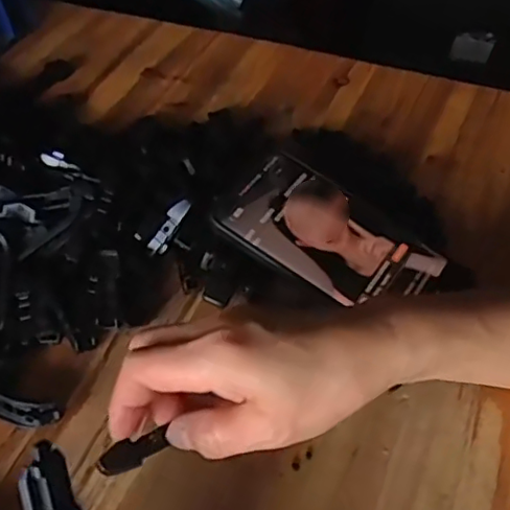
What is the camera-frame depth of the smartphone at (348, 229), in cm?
40.0
